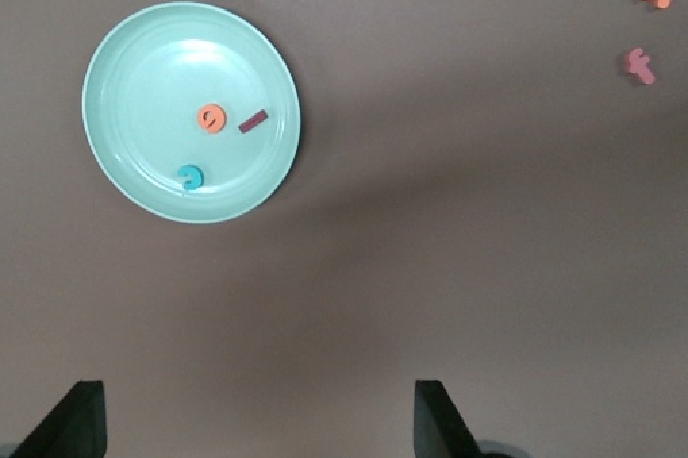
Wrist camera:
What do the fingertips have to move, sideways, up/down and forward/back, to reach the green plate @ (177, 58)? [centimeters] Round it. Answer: The move is 9 centimetres left, 16 centimetres up and 32 centimetres forward.
